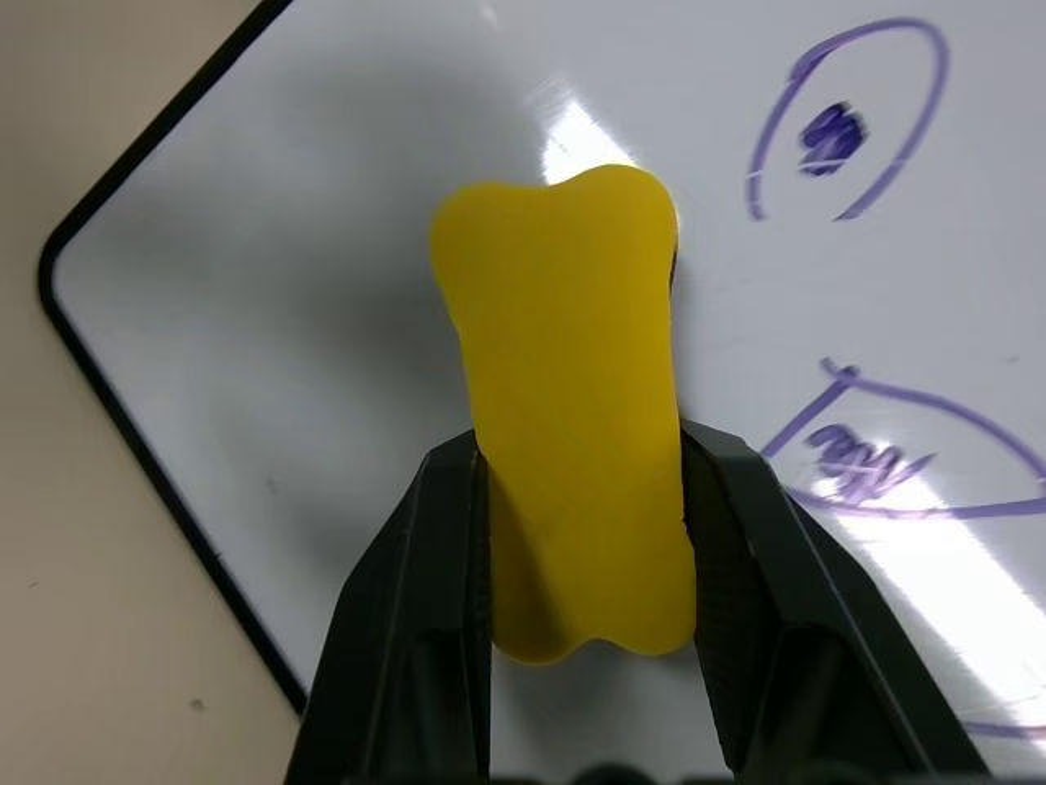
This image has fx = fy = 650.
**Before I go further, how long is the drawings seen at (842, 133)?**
~12mm.

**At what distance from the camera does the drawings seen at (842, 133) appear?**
~98mm.

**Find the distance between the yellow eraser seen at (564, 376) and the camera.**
~84mm.

